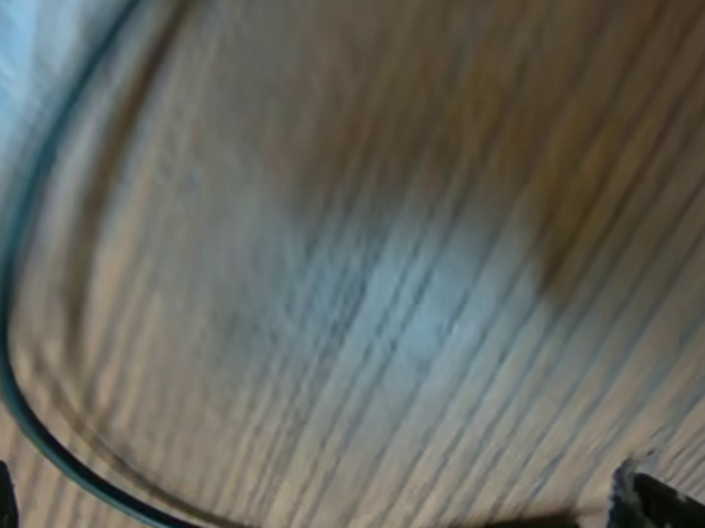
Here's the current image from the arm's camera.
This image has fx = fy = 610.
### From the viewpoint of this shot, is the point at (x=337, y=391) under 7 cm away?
No.

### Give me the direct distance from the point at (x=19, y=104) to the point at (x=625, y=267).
It comes to 11 cm.

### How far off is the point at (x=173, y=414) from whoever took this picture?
14 cm, roughly.

